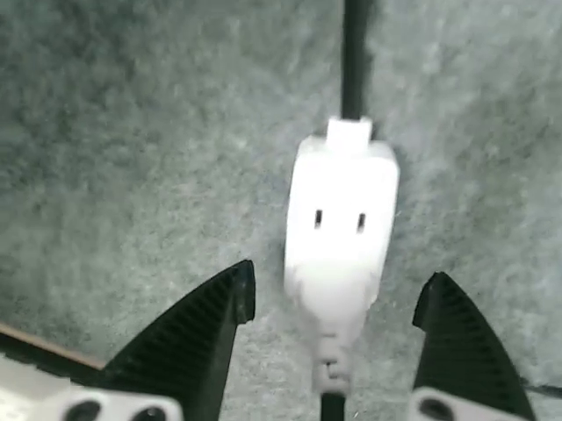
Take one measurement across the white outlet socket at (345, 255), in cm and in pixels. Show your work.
Actual size: about 3.0 cm
Edges: (285, 247), (384, 261)
Apparent size = sqrt((384 - 285)^2 + (261 - 247)^2) = 100 px
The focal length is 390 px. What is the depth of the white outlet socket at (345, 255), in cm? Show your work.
Depth = focal length * actual size / apparent size = 390 * 3.0 / 100 = 11.7 cm
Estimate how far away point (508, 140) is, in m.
0.12
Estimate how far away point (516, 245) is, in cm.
13.3
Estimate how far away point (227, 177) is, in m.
0.13
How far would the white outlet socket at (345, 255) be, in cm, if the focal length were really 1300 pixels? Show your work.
Depth = focal length * actual size / apparent size = 1300 * 3.0 / 100 = 39.0 cm
